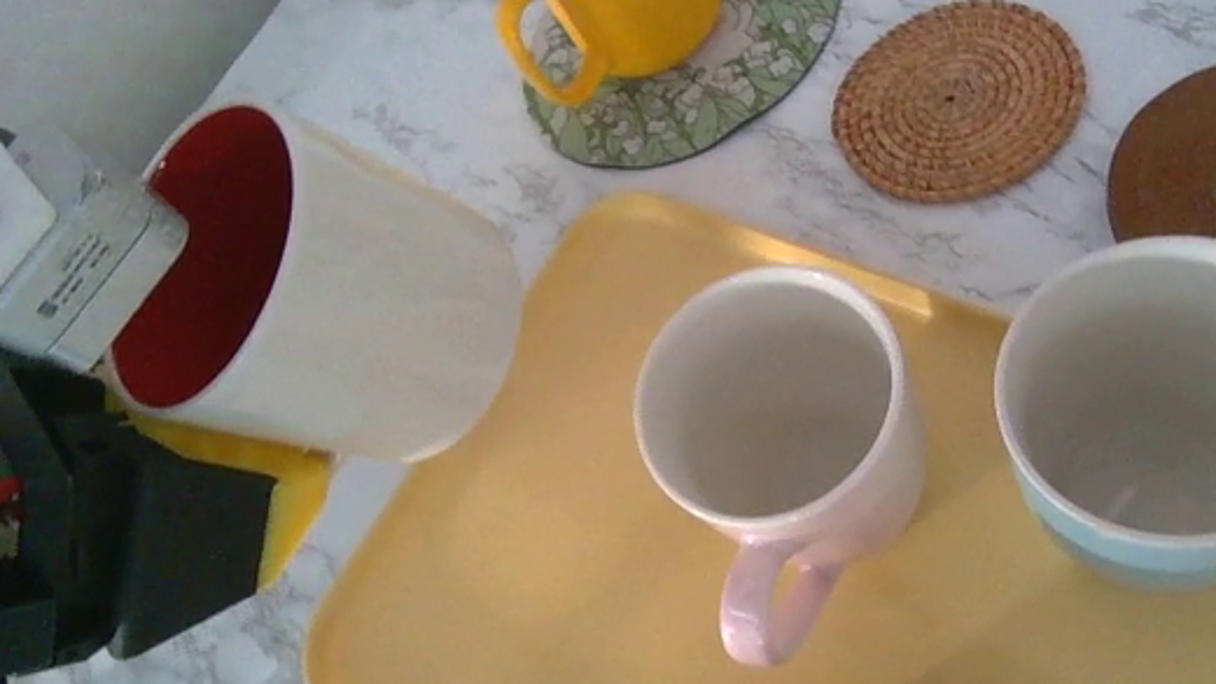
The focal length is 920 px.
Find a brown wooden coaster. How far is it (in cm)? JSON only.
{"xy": [967, 94], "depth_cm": 39.9}
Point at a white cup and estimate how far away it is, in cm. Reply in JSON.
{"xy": [334, 311], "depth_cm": 21.4}
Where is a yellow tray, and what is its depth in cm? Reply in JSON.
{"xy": [516, 645], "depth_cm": 37.5}
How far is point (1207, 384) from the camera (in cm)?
27.8
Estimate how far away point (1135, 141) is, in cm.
35.7
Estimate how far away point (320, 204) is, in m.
0.210
